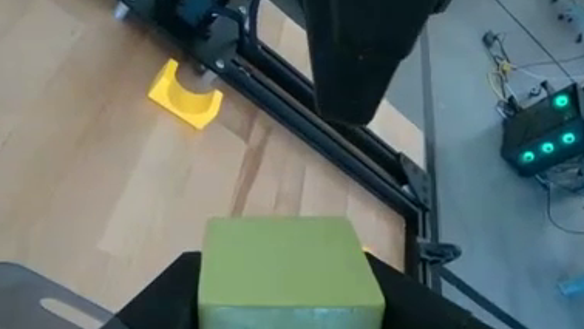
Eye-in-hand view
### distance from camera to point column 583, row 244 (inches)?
about 144 inches

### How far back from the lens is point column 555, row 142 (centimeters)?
about 352 centimeters

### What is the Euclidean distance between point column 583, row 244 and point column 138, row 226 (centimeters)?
about 390 centimeters

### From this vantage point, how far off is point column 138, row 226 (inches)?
about 15 inches

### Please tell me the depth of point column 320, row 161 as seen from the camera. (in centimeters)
about 59 centimeters

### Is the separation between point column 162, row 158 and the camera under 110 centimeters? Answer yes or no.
yes

